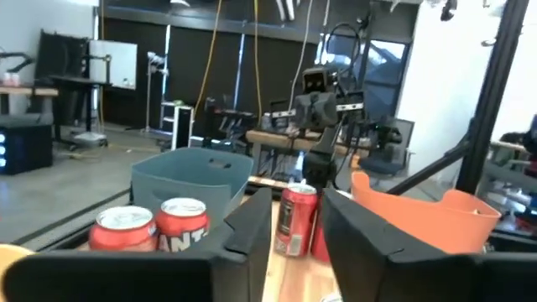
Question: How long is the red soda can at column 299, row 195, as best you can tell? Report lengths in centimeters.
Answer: 13 centimeters.

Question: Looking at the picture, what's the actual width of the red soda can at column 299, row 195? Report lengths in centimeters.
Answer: 6 centimeters.

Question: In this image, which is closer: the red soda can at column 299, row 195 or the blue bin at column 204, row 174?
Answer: The red soda can.

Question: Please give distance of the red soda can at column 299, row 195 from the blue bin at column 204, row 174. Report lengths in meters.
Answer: 0.33 meters.

